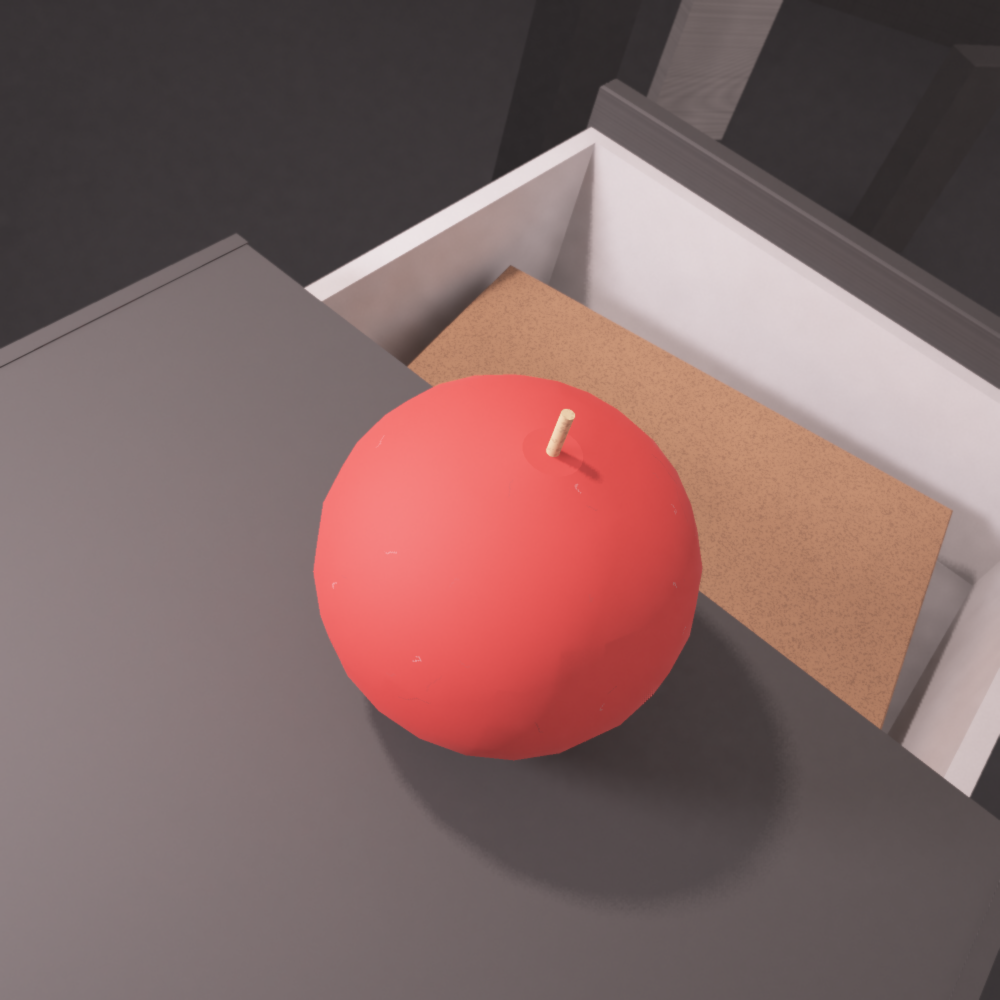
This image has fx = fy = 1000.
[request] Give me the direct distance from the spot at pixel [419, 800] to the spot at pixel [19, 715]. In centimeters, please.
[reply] 8.4 centimeters
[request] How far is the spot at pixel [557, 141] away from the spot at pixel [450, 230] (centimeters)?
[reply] 124.2 centimeters
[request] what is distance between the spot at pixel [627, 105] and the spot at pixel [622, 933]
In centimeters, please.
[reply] 33.8 centimeters
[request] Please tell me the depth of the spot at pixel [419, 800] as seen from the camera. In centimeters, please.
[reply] 21.2 centimeters
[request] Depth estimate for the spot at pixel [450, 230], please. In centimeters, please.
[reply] 37.8 centimeters
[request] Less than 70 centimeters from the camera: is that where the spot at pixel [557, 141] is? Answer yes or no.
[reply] No
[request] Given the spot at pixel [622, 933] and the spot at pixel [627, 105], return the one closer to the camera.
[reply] The spot at pixel [622, 933]
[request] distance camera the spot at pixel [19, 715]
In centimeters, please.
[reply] 20.5 centimeters
